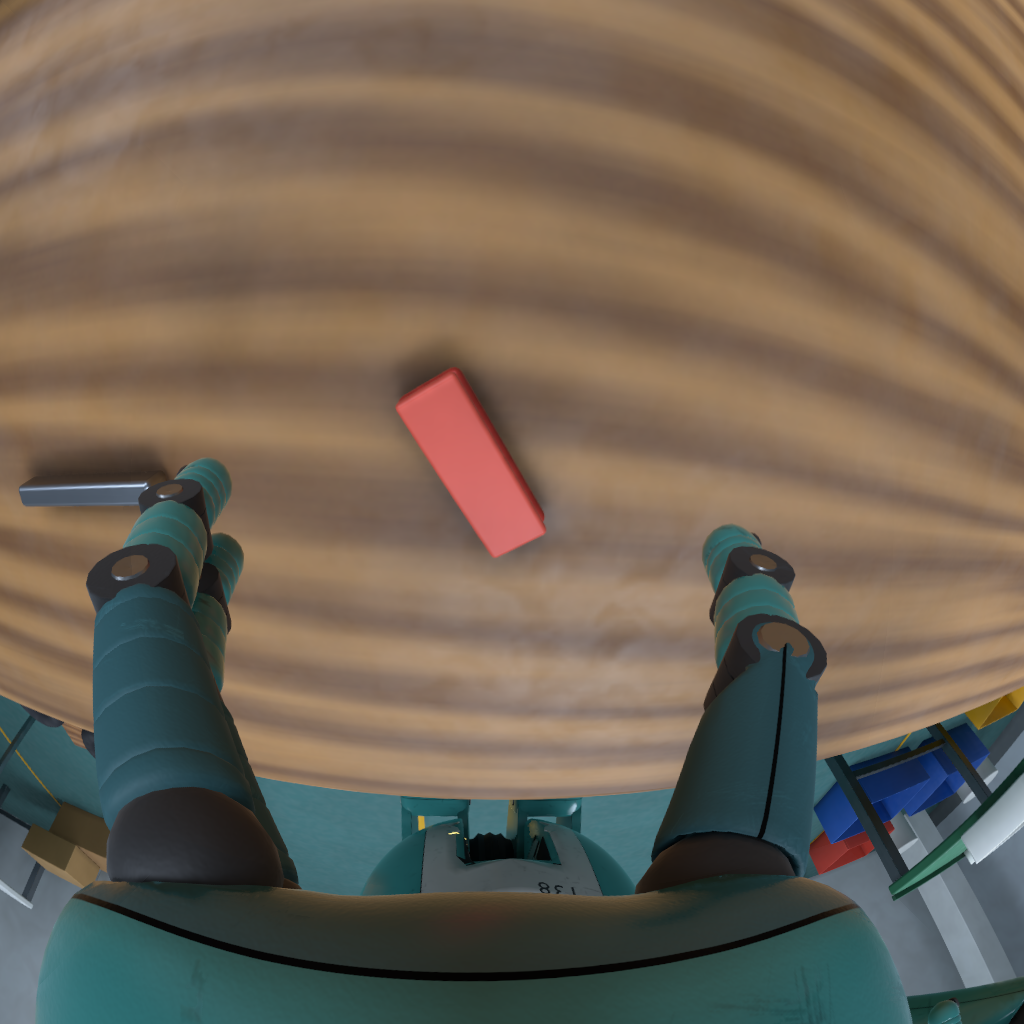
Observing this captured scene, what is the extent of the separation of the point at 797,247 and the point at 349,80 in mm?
182

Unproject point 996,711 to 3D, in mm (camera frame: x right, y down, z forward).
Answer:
(2872, 1182, 1669)

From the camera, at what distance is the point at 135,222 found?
0.420 ft

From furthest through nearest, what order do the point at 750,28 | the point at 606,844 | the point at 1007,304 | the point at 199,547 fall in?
the point at 606,844, the point at 1007,304, the point at 750,28, the point at 199,547

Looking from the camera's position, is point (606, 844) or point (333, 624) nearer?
point (333, 624)

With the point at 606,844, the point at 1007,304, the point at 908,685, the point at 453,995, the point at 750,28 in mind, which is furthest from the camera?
the point at 606,844

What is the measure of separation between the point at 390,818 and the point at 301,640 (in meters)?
1.996

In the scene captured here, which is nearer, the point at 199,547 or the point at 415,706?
the point at 199,547

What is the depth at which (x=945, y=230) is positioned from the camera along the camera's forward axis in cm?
14.4

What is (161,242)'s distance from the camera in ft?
0.440

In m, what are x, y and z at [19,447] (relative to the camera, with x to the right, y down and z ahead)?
(-0.258, -0.034, 0.159)

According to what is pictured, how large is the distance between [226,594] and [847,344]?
0.250m

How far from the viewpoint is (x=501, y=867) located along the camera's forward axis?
0.432 metres

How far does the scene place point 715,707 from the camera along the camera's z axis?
0.071 meters

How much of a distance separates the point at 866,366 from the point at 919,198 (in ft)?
0.314

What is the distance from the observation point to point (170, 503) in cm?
8.4

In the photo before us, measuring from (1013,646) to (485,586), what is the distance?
1.878 feet

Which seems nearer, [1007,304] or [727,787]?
[727,787]

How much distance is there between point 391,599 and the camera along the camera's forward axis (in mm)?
210

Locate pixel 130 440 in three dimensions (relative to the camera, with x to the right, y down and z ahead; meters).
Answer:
(-0.169, -0.032, 0.167)

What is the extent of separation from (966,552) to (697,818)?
1.142ft

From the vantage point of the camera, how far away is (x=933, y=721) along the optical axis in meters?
0.334

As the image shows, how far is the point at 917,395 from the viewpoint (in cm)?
18.3
